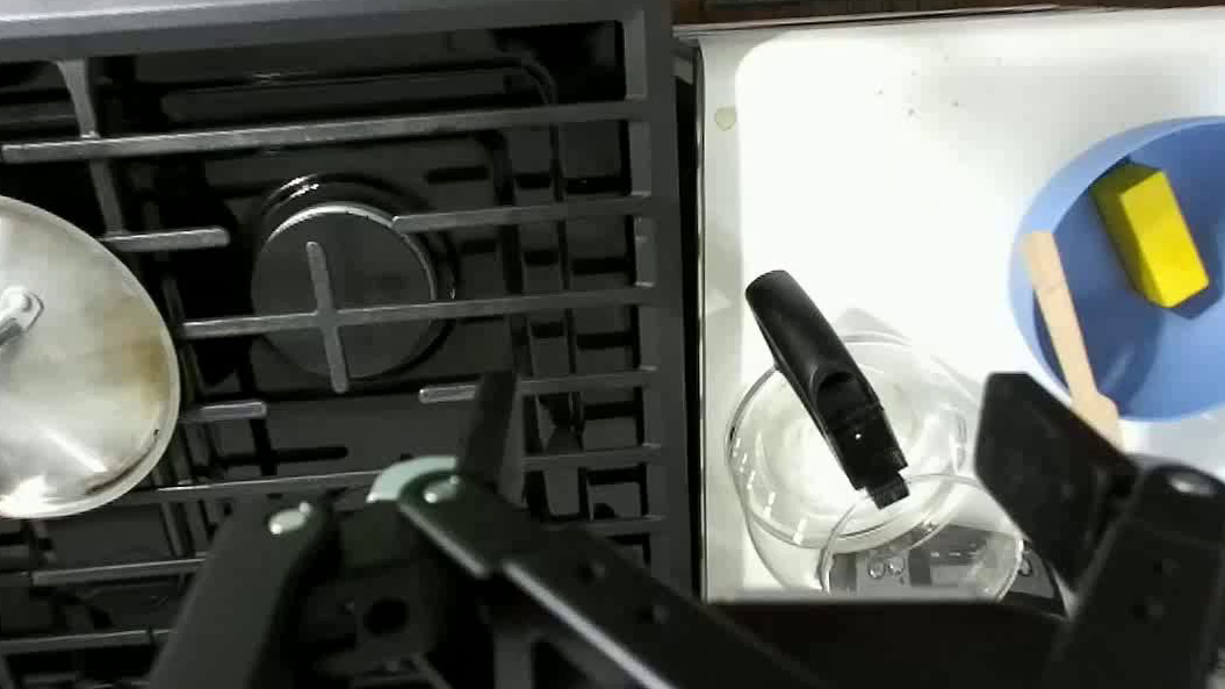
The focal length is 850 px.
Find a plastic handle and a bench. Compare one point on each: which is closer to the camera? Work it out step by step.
Plastic handle: pixel (823, 379), depth: about 39.7 cm
Bench: pixel (830, 158), depth: about 47.6 cm
Compare the depths: 39.7 < 47.6
Closer: plastic handle
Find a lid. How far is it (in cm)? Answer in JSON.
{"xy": [77, 356], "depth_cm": 46.0}
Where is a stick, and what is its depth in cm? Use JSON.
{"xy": [1063, 327], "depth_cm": 45.7}
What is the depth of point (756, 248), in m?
0.49
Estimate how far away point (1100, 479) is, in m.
0.12
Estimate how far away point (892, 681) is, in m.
0.08
